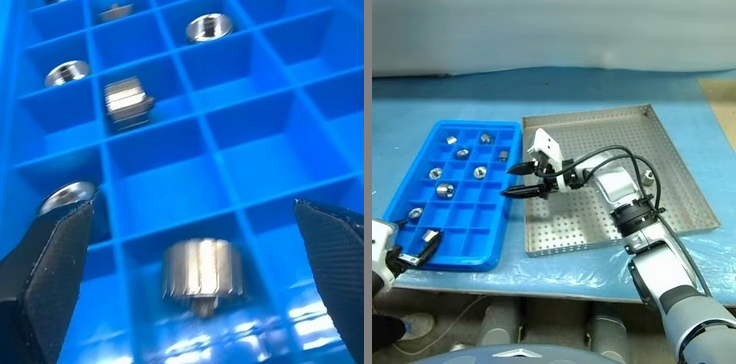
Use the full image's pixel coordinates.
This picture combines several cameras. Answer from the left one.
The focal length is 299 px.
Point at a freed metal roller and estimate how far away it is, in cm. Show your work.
Position in the image: (203, 270)
Endpoints: (163, 277), (242, 277)
Apparent span = 242 - 163 = 79 px
Real span ≈ 3.2 cm
Depth = focal length · real span / apparent span = 299 · 3.2 / 79 = 12.1 cm
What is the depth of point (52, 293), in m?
0.07
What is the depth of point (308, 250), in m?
0.09
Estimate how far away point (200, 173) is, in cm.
16.9
